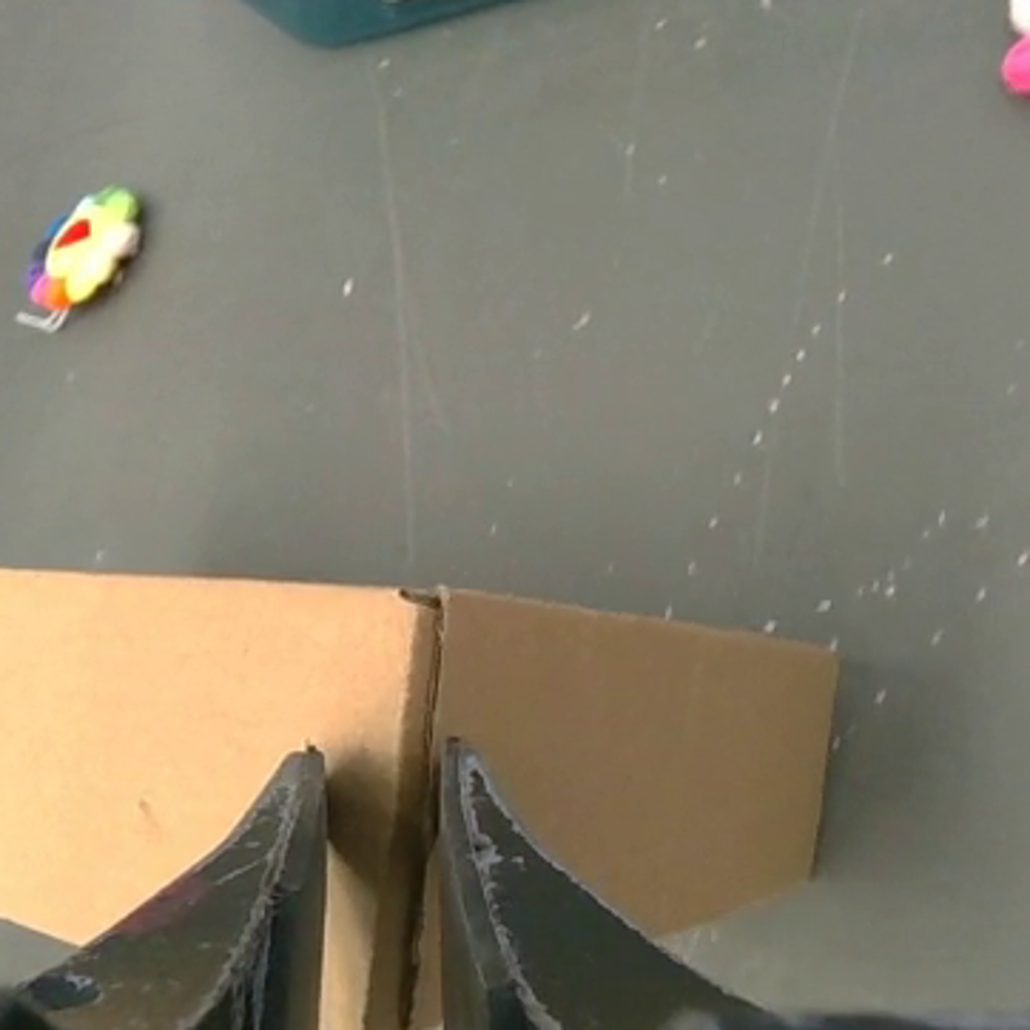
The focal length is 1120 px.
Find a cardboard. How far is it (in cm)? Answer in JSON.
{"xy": [21, 741], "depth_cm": 19.0}
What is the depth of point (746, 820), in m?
0.251
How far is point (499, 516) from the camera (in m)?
0.378
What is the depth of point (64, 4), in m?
0.647
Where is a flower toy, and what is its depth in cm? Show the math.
Position in the image: (83, 254)
Edge pixels: (31, 300), (138, 206)
Apparent size = √((138 − 31)² + (300 − 206)²) = 142 px
Physical size ≈ 7.0 cm
Depth = focal length × physical size / apparent size = 1120 × 7.0 / 142 = 55.2 cm
